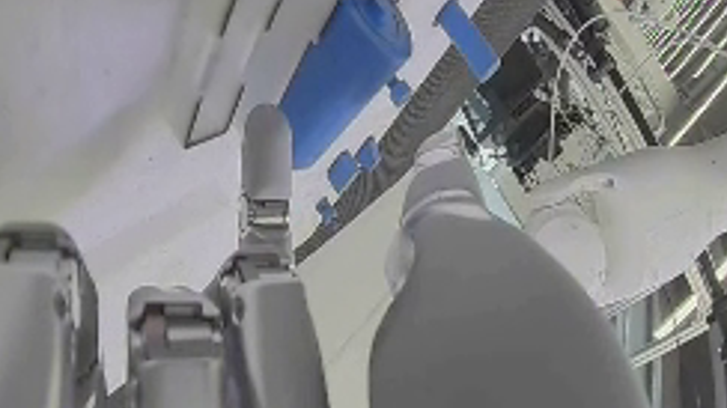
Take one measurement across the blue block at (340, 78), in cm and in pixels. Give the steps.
Physical span ≈ 2.5 cm
Edge pixels: (303, 55), (371, 98)
Span in pixels = √((371 − 303)² + (98 − 55)²) = 80 px
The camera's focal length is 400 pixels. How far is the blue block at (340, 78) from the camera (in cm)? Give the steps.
Depth = focal length × physical span / span in pixels = 400 × 2.5 / 80 = 12.5 cm
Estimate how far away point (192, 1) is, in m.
0.095
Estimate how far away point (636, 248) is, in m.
0.314
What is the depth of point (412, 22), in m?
0.210
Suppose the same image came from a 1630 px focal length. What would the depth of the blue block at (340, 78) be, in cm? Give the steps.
Depth = focal length × physical span / span in pixels = 1630 × 2.5 / 80 = 50.9 cm
